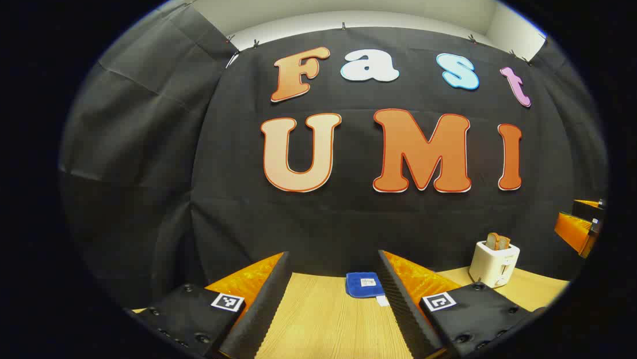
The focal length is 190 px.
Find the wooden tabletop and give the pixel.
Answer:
(320,322)

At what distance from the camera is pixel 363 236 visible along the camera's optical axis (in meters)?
0.607

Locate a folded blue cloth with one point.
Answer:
[365,283]

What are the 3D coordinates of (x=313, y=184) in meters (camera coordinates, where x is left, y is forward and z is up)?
(0.019, 0.649, -0.019)

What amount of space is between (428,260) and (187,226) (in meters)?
0.980

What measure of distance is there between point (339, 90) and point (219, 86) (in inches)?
24.26

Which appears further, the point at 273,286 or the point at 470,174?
the point at 470,174

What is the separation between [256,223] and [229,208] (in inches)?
5.35

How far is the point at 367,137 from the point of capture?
0.597 meters

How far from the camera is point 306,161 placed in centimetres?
66.2

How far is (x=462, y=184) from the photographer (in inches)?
19.01

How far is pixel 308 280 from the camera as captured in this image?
0.608 meters

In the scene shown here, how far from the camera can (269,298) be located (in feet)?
0.282

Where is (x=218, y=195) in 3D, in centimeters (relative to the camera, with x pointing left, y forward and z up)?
(41.3, 68.2, -7.4)

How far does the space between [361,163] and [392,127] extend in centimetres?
18.0

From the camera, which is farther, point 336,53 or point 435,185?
point 336,53

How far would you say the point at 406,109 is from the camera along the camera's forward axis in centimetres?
55.6

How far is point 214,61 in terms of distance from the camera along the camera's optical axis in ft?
2.252

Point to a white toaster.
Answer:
(494,263)
